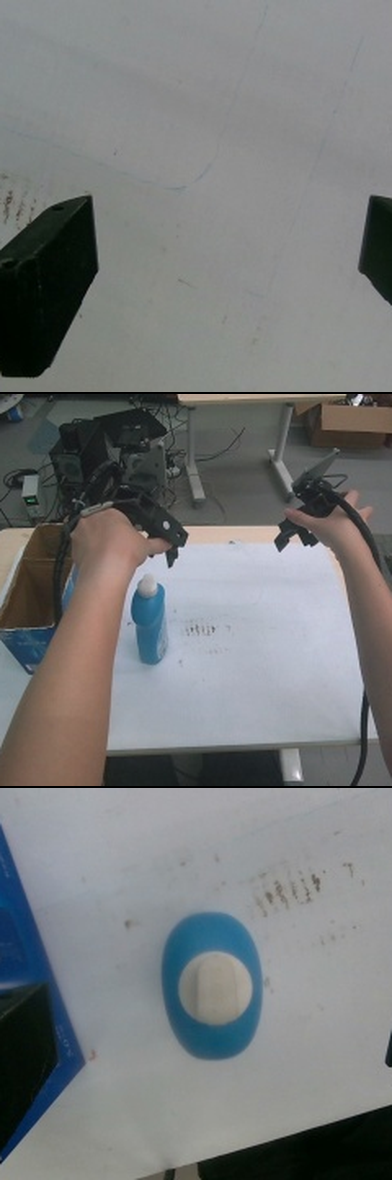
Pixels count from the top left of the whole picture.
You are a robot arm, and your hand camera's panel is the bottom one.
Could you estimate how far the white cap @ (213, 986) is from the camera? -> Roughly 0.147 m
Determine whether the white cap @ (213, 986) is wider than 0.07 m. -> Nope
